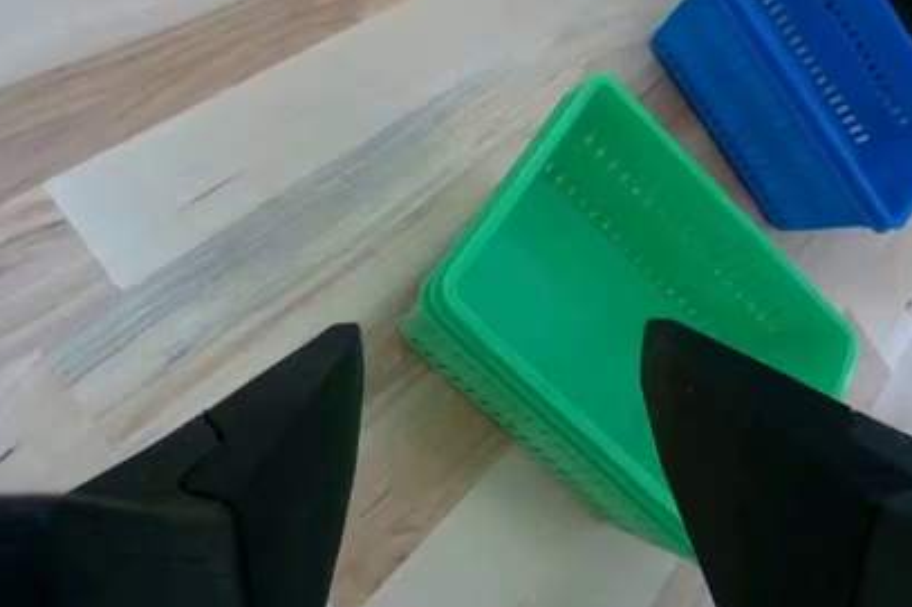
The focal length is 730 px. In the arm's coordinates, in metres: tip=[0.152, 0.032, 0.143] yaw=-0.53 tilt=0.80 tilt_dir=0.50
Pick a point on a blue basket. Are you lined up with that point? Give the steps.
Blue basket: pixel (823, 30)
Spot straight below the gripper: (247, 416)
Offset right in the picture ≈ 0.299 m
Offset up in the picture ≈ 0.218 m
Picture right, in the arm's axes = (cos(yaw), sin(yaw)) = (cos(-0.53), sin(-0.53)) = (0.863, -0.506)
Picture up, in the arm's axes = (-sin(yaw), cos(yaw)) = (0.506, 0.863)
Move = offset right · picture right + offset up · picture up = 0.299 · (0.863, -0.506) + 0.218 · (0.506, 0.863) = (0.368, 0.037) m
Goal = tip + move = (0.152, 0.032) + (0.368, 0.037) = (0.520, 0.069) m
Length of the move = √(0.368² + 0.037²) = 0.370 m
Lined up (within 0.02 m)? 0.370 ≥ 0.02, so no
